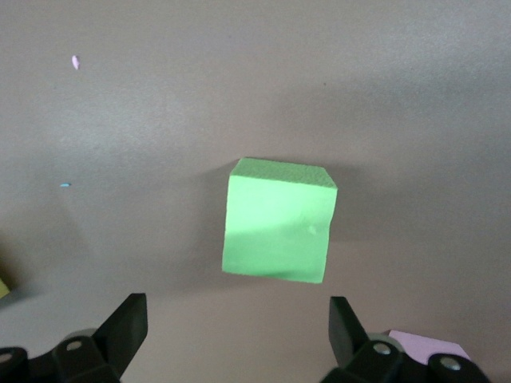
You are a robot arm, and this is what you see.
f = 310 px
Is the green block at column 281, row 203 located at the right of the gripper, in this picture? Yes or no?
Yes.
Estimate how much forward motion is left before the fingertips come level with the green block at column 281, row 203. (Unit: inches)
Roughly 0.5 in ahead of the tips.
